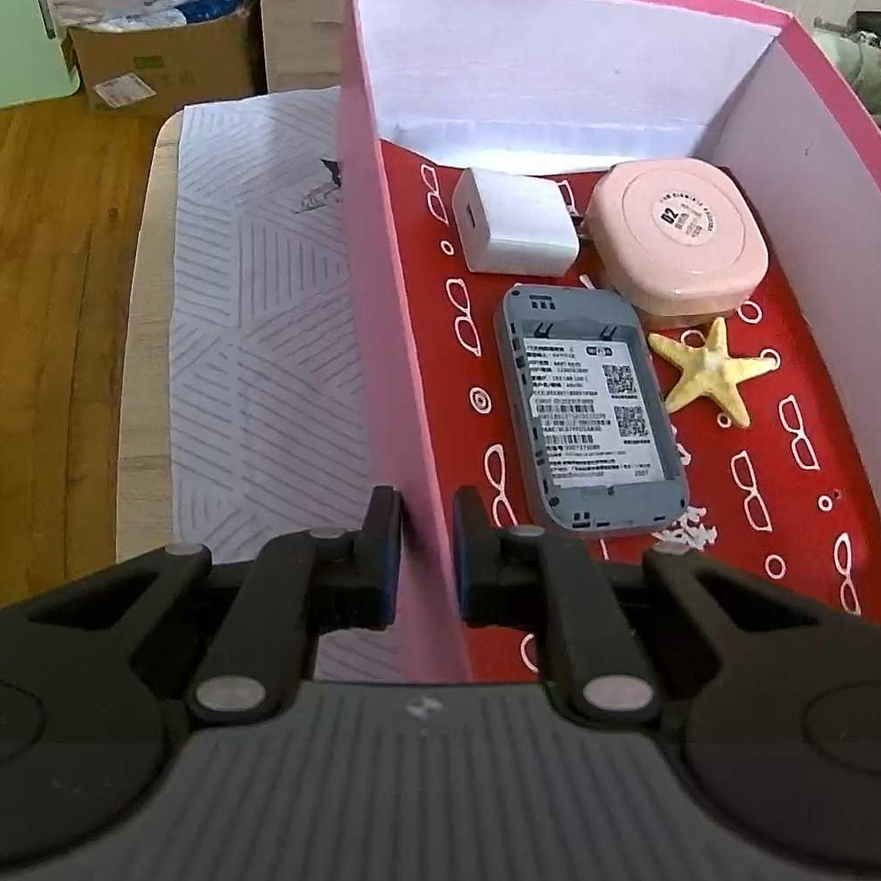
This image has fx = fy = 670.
After rotating the image 360 degrees, does the white charger appear to the left of the yellow starfish? Format: JSON
Answer: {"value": "yes"}
If a marble started at the yellow starfish and rolled straight toward the left edge of the photo, would it cross the photo's centre line? Format: JSON
Answer: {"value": "yes"}
